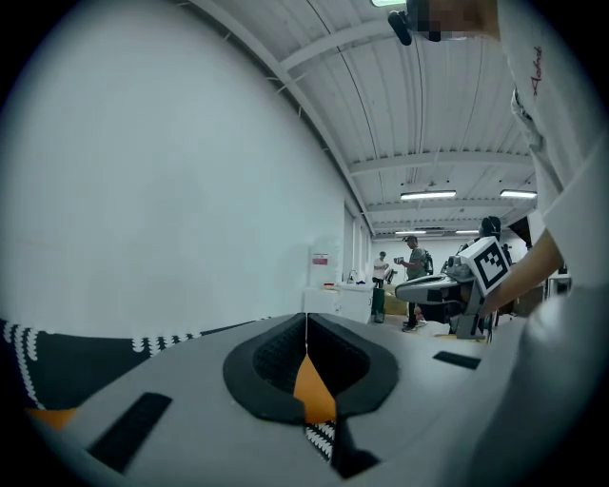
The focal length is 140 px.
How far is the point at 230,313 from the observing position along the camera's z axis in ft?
2.299

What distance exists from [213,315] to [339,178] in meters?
2.781

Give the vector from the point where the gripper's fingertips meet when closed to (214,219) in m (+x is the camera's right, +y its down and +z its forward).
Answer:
(-0.477, -0.166, 0.552)

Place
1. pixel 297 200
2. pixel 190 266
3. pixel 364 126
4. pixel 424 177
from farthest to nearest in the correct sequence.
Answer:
pixel 424 177 → pixel 364 126 → pixel 297 200 → pixel 190 266

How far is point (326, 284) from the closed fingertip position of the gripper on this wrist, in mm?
1215

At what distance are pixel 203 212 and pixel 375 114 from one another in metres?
2.214

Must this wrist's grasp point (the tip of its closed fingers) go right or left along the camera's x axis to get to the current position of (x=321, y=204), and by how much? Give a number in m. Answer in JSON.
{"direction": "right", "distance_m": 0.188}

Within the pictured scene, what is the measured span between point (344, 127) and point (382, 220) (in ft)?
12.788

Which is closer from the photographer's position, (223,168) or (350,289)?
(223,168)

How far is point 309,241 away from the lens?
4.948 ft

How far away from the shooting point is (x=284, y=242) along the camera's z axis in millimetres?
1155

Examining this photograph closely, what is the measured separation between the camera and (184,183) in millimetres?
519

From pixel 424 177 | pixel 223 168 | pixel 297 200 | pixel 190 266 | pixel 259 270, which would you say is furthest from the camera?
pixel 424 177

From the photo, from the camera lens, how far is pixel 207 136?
0.591 m

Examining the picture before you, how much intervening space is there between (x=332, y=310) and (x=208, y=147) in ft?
4.666

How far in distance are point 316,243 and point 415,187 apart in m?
3.126

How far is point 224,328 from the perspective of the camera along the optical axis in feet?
2.117

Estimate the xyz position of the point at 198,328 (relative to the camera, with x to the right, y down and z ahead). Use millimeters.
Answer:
(-516, 422, 531)

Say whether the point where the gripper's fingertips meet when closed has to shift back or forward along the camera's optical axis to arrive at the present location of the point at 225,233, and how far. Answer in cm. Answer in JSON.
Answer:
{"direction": "forward", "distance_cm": 60.3}

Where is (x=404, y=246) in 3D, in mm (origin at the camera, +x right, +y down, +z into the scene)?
(3729, 214, 4793)

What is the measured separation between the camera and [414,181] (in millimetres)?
2570

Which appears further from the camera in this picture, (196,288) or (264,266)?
(264,266)

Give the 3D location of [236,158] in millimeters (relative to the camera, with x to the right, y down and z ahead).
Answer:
(-429, -514, 767)

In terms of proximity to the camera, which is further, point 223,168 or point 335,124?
point 335,124

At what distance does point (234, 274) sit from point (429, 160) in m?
3.014

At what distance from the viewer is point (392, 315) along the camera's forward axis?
9.625 ft

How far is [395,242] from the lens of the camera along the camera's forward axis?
4989mm
